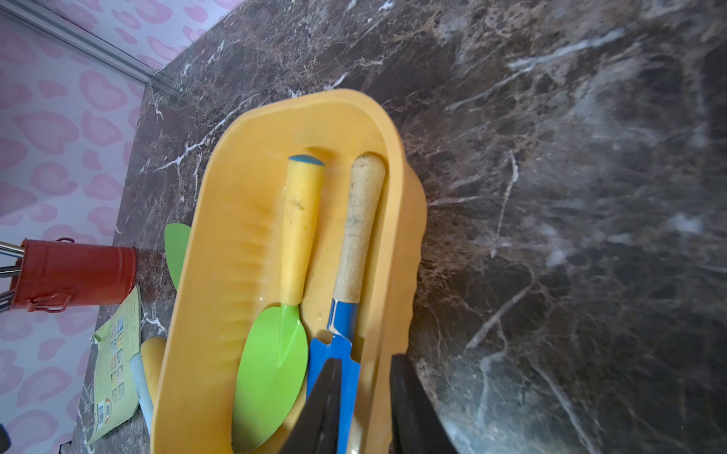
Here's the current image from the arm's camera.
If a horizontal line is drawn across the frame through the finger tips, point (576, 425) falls below it.
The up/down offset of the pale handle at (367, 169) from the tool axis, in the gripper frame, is 5 cm up.
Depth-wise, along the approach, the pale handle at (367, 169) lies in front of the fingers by 9 cm.
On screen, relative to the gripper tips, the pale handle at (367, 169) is higher.
